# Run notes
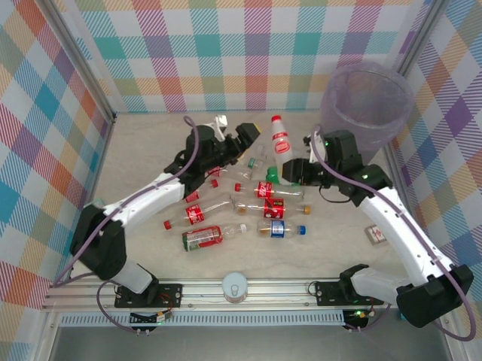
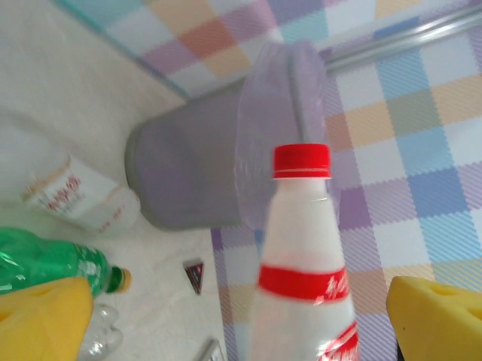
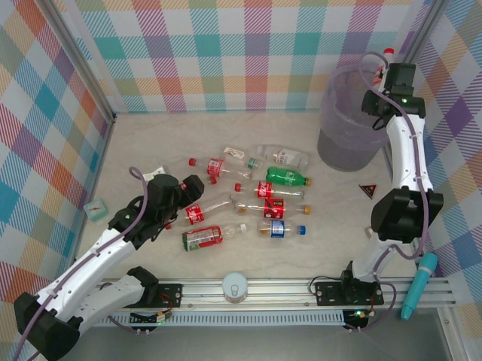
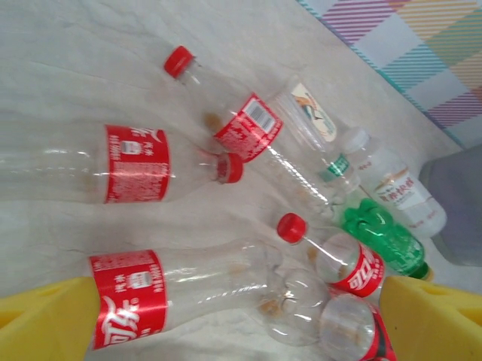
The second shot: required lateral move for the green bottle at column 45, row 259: Left
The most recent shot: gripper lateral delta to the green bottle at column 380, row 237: Right 18.0cm
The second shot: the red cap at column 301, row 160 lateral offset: Right 3.2cm
